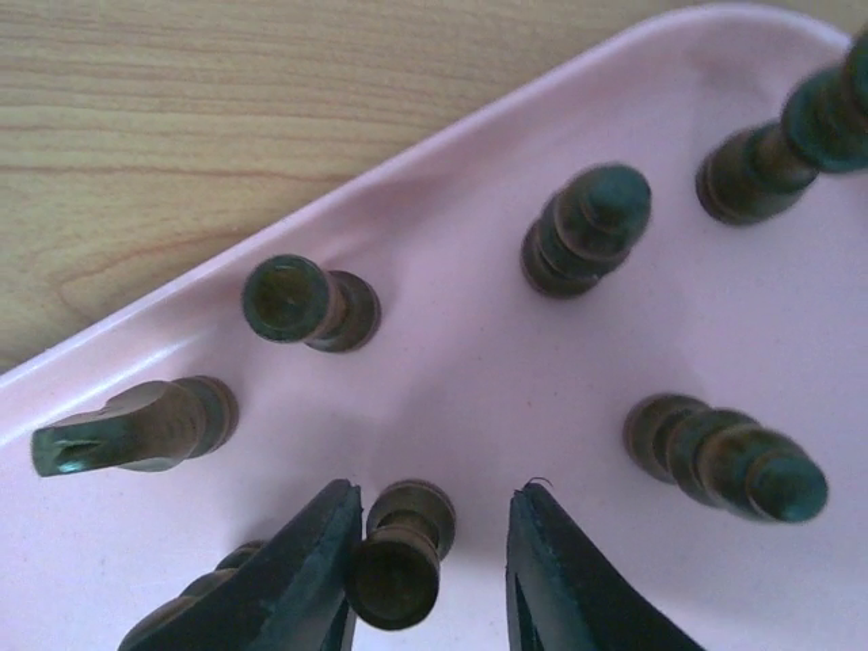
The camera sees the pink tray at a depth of 11 cm.
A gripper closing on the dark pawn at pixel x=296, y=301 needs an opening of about 1 cm.
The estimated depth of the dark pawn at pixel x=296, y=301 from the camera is 8 cm.
